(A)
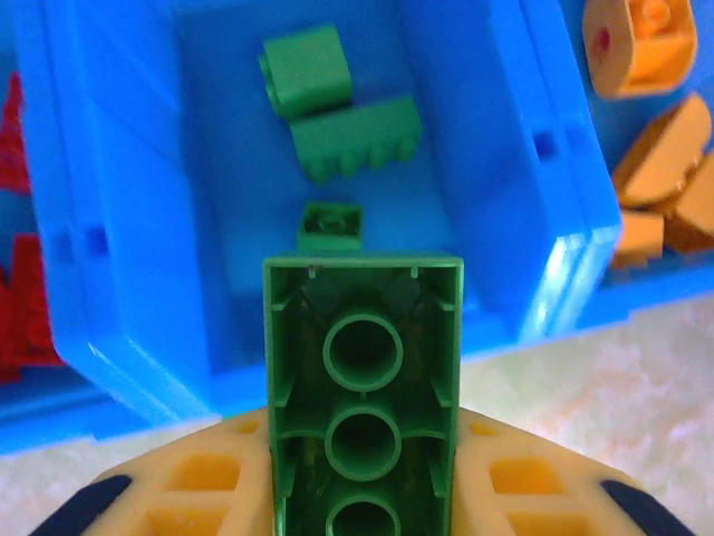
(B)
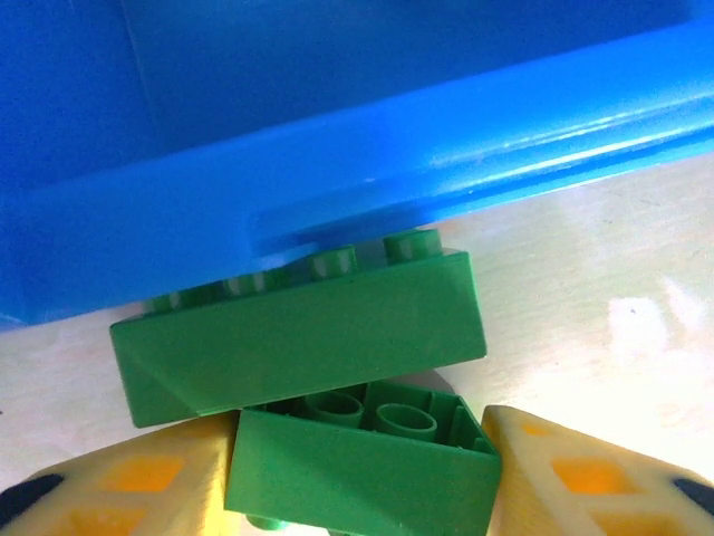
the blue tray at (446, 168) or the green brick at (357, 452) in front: the blue tray
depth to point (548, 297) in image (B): 10.8 centimeters
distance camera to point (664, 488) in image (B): 6.0 centimeters
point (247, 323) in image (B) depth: 7.5 centimeters
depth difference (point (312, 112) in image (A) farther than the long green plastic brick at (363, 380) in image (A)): 16.3 centimeters
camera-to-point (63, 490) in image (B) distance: 6.0 centimeters
